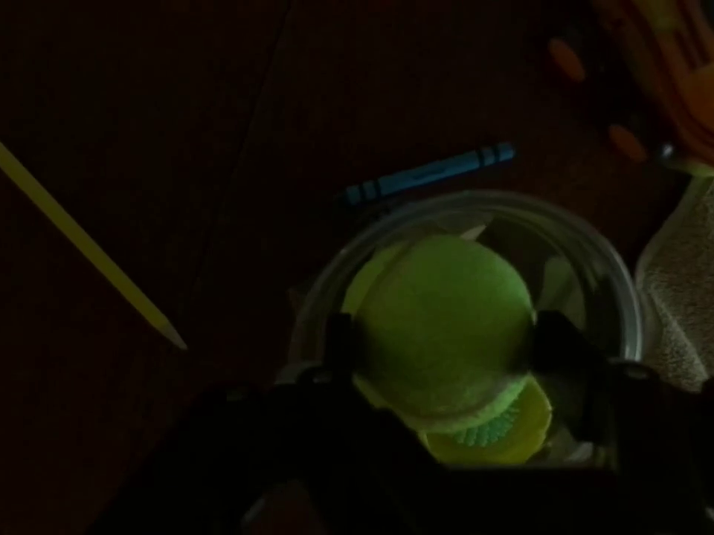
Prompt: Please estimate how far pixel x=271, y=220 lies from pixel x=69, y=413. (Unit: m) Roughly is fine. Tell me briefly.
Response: roughly 0.14 m

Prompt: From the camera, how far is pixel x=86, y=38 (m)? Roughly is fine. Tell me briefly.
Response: Approximately 0.21 m.

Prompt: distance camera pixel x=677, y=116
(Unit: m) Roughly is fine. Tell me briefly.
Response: Somewhere near 0.20 m.

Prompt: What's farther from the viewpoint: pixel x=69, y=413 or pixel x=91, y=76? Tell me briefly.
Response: Pixel x=69, y=413.

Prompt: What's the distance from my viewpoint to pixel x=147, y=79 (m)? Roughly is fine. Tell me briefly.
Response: Depth: 0.22 m.

